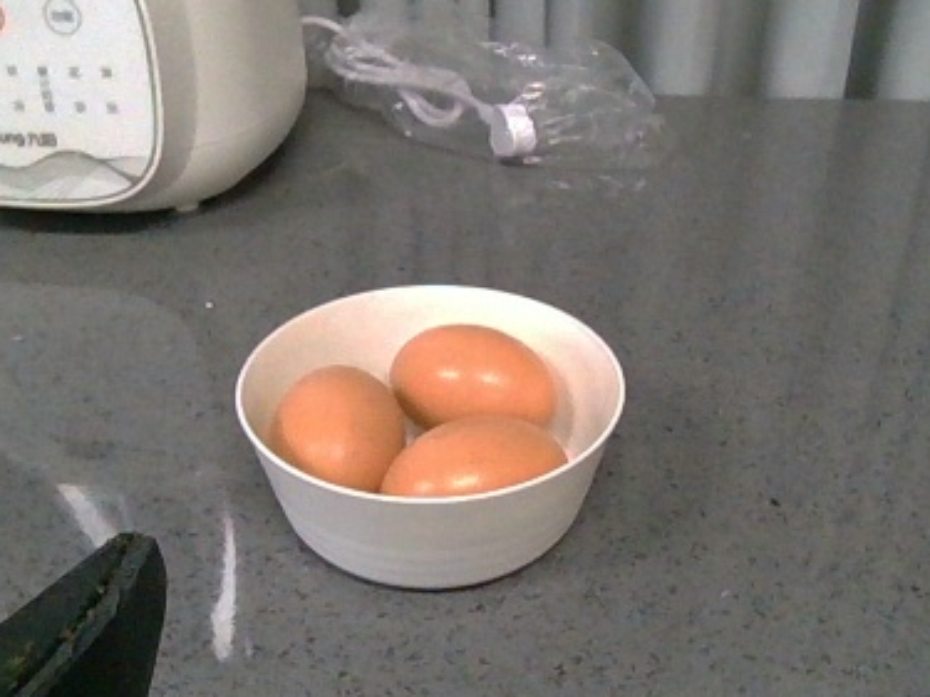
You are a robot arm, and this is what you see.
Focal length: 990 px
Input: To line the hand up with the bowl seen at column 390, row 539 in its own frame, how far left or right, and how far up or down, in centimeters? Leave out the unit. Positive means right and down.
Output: -2.9, 11.1
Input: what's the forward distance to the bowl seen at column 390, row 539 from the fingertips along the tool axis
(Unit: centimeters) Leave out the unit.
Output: 12.8
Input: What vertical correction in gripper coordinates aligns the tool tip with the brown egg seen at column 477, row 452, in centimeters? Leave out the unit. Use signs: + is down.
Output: 9.6
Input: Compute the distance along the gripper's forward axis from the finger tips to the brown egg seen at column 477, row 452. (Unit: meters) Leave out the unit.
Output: 0.148
